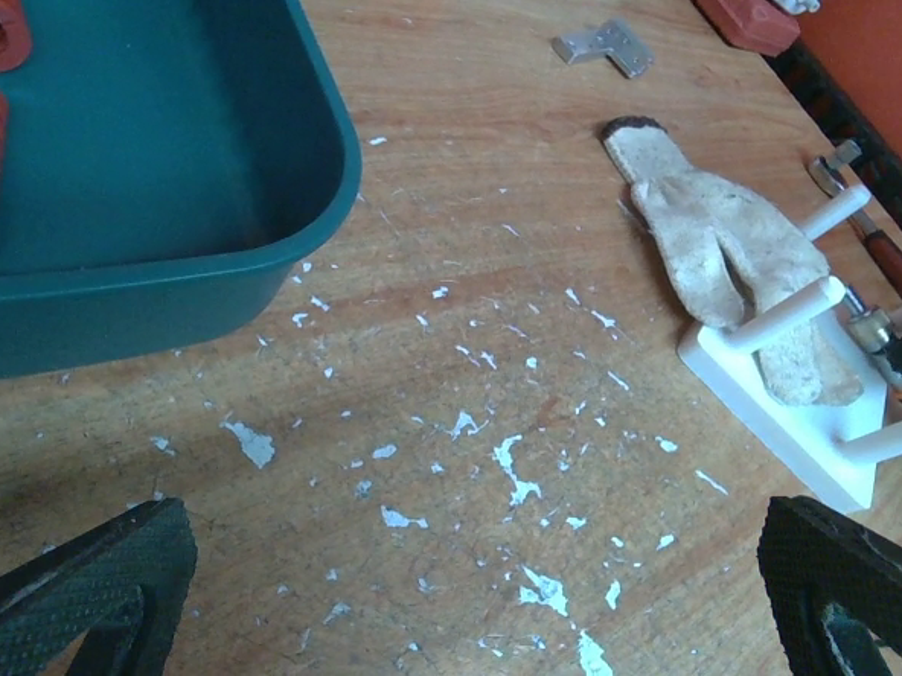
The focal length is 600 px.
Prompt: sideways + vertical offset from gripper axis to the tray near x=157, y=297
Answer in millimeters.
Response: The offset is 73 mm left and 17 mm up.

Prompt: Would a 23 mm advance of the TCP along its approach vector fall short of the tray near x=157, y=297?
Response: yes

Prompt: How far must the jaws travel forward to reach the level of the stand near x=803, y=436, in millimeters?
Response: 170 mm or so.

Prompt: Could you work out how far sideways the hand must move to line up with the stand near x=803, y=436, in millimeters?
Response: 164 mm right, roughly.

